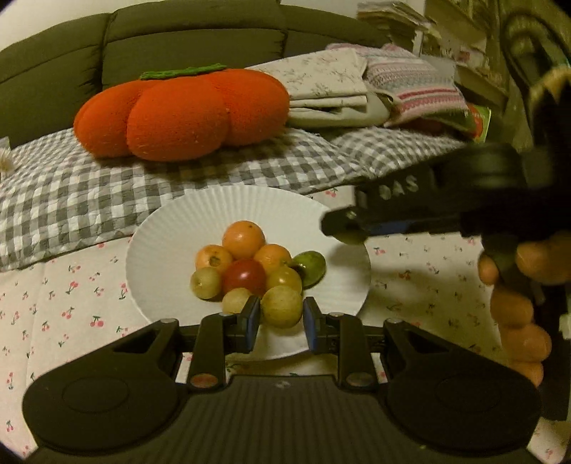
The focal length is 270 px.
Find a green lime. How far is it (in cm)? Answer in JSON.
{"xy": [311, 268], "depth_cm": 21.4}
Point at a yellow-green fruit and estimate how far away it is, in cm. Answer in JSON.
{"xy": [281, 306], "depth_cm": 15.0}
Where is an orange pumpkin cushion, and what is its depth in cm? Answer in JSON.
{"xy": [182, 114], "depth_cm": 26.3}
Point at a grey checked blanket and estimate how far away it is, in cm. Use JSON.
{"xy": [71, 192], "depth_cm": 25.0}
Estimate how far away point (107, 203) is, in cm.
26.3
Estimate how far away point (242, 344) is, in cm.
9.9
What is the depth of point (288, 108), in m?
0.358
